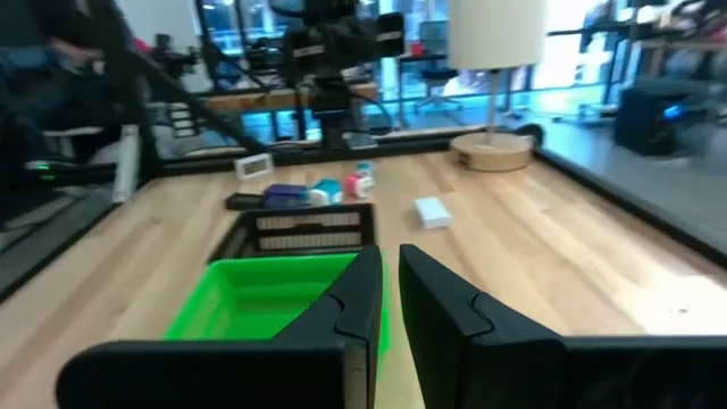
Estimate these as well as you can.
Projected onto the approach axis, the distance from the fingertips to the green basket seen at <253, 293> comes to 19 cm.
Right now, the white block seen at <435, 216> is 37 cm from the gripper tips.
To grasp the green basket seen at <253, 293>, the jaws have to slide left.
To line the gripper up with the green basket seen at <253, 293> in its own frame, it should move 11 cm to the left and 14 cm down.
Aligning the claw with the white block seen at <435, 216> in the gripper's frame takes 8 cm to the right and 13 cm down.
